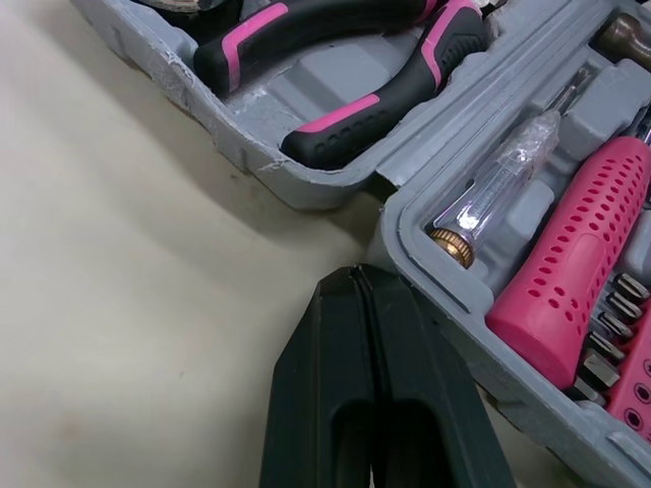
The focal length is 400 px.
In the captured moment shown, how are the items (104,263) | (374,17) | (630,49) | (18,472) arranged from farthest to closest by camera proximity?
(630,49) > (374,17) > (104,263) > (18,472)

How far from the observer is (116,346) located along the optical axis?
3.53 inches

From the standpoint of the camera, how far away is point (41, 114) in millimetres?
110

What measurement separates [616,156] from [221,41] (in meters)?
0.121

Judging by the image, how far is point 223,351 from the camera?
0.305ft

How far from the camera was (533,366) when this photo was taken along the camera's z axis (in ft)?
0.269

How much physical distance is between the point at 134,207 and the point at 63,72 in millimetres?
49

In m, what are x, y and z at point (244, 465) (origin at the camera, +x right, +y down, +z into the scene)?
(-0.015, 0.047, 0.083)

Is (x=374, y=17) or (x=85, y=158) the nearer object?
(x=85, y=158)

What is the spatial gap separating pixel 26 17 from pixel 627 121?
0.632 ft

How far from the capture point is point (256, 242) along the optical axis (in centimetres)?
10.5

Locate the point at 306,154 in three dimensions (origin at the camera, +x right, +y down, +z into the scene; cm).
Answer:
(-0.3, -2.1, 9.5)

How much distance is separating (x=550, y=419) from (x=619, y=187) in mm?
72

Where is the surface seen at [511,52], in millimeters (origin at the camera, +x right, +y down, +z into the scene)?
(62, -62, 127)

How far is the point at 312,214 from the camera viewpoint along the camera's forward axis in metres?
0.111

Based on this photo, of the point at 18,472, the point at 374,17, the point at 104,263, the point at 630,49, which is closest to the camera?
the point at 18,472

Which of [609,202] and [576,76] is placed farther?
[576,76]

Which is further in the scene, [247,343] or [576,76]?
[576,76]

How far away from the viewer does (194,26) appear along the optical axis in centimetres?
11.4

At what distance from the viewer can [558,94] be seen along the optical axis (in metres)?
0.132

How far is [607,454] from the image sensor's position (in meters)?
0.076
